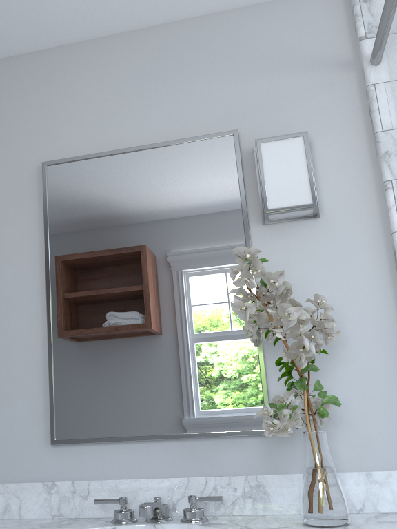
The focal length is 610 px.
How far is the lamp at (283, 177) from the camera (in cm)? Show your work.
Edge pixels: (279, 136), (292, 220)
Physical span ≈ 26.9 cm
Span in pixels = sqrt((292 - 279)^2 + (220 - 136)^2) = 85 px
Distance = focal length * physical span / span in pixels = 610 * 26.9 / 85 = 193.0 cm
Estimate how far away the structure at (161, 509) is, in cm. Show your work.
Edge pixels: (95, 504), (223, 501)
Physical span ≈ 36.8 cm
Span in pixels = sqrt((223 - 95)^2 + (504 - 501)^2) = 128 px
Distance = focal length * physical span / span in pixels = 610 * 36.8 / 128 = 175.4 cm
